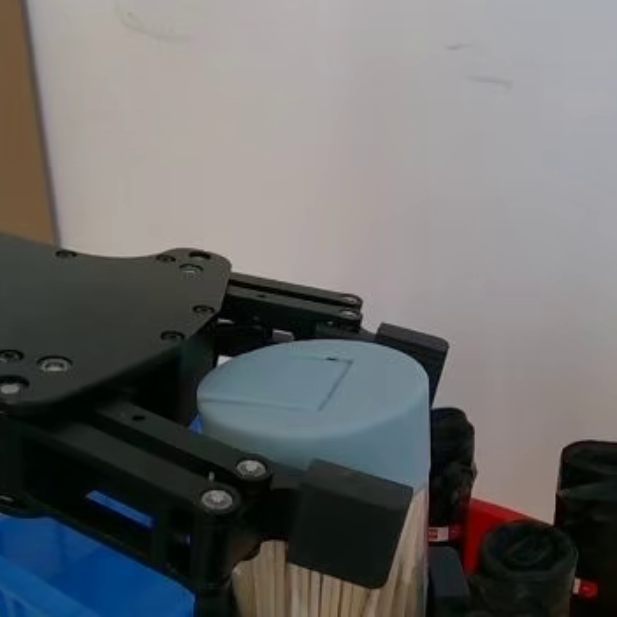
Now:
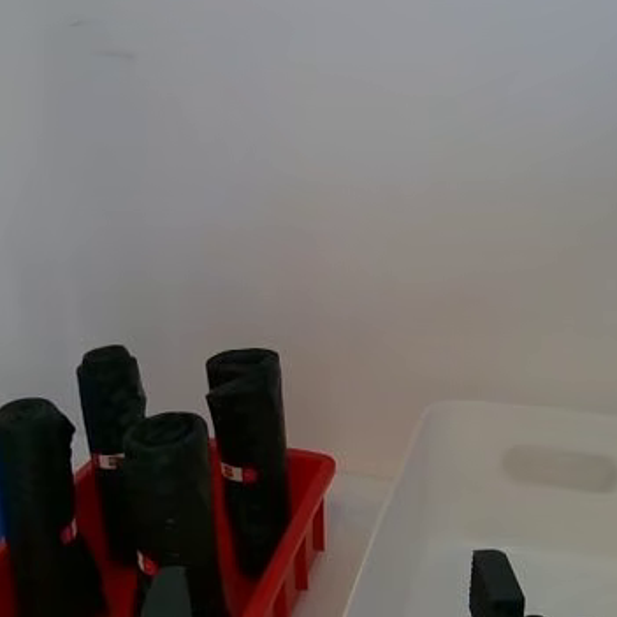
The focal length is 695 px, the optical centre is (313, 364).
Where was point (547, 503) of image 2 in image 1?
out of view
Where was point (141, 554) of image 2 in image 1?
out of view
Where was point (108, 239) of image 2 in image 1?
[441, 275]
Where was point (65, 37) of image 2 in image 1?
[435, 60]
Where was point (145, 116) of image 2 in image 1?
[508, 148]
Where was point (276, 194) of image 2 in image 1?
out of view
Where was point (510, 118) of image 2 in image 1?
out of view
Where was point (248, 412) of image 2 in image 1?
[607, 522]
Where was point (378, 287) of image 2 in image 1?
out of view
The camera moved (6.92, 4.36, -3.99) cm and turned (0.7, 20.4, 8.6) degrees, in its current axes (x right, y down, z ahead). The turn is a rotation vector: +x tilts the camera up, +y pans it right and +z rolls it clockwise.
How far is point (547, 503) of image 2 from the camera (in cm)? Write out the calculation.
In image 1: out of view, so can't triangulate
Depth by eye ~ 49.0 cm
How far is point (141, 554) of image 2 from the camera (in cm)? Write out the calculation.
In image 1: out of view, so can't triangulate
Depth by eye ~ 36.4 cm
